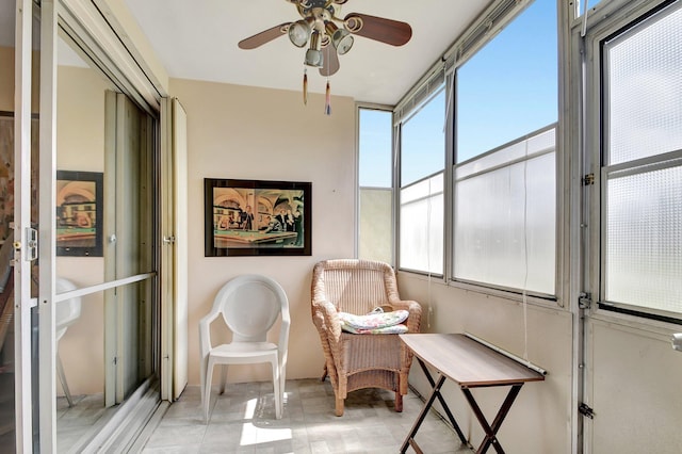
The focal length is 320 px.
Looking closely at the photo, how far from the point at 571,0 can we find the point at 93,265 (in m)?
2.64

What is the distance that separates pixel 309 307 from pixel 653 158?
2.56 m

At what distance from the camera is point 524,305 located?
5.19 feet

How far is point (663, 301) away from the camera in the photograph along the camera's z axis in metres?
1.07

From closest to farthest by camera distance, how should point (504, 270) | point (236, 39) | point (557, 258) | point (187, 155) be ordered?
point (557, 258)
point (504, 270)
point (236, 39)
point (187, 155)

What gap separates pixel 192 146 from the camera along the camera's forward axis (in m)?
2.86

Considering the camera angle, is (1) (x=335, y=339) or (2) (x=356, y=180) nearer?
(1) (x=335, y=339)

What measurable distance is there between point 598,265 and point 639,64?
756mm

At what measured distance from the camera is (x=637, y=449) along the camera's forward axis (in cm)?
111

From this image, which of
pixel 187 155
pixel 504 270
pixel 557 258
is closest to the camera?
pixel 557 258

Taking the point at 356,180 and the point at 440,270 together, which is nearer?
the point at 440,270

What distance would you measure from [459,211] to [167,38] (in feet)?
7.67

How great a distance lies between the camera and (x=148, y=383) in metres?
2.51

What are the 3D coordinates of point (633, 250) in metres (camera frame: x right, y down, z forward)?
(1.06, 0.09, 1.17)

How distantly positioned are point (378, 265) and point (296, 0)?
2.13 m

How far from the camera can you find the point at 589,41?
133cm

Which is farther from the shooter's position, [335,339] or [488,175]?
[335,339]

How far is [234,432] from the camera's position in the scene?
213 centimetres

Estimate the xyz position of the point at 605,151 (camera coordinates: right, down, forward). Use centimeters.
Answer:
(105, -30, 128)

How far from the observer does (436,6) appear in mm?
1906

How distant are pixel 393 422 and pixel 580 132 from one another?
209cm

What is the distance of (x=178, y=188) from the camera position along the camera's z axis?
2566mm

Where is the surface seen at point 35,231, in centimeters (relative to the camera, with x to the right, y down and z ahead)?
(-115, 2, 121)
